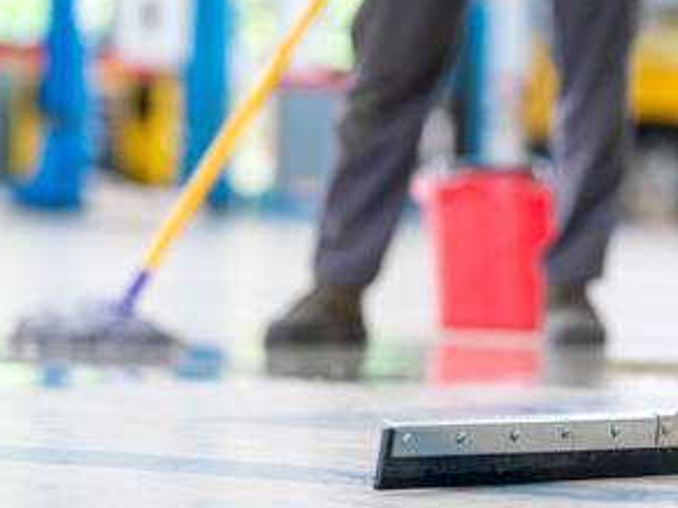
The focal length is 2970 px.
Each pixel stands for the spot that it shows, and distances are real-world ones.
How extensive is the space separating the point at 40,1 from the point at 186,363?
22.2 metres

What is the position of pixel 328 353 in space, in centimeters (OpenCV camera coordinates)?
(-2, 16, 466)

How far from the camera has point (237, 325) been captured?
17.8ft

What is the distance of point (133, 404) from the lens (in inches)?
138

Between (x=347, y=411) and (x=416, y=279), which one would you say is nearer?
(x=347, y=411)

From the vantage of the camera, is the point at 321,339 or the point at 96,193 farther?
the point at 96,193

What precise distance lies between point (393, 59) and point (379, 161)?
178 mm

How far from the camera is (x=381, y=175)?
509cm

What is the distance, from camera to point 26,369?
4015 millimetres

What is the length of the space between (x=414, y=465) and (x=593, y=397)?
49.1 inches

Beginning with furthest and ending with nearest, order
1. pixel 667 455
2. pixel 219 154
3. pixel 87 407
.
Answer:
pixel 219 154
pixel 87 407
pixel 667 455

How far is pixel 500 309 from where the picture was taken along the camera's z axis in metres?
5.70

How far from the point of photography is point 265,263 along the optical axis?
28.8ft

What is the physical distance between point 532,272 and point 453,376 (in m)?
1.54

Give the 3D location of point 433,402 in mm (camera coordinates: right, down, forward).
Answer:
(118, 186, 3727)

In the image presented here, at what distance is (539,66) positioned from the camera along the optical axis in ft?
57.4

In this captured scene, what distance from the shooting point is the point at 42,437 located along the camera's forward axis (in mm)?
3038

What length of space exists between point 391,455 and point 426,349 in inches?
91.6

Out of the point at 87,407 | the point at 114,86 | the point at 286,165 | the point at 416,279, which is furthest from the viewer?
the point at 114,86

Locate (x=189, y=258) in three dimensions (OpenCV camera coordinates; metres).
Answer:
(-0.44, 0.01, 8.81)

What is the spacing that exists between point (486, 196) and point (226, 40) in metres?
9.07

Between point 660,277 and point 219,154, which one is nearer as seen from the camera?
point 219,154

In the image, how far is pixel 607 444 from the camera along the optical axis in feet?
9.10
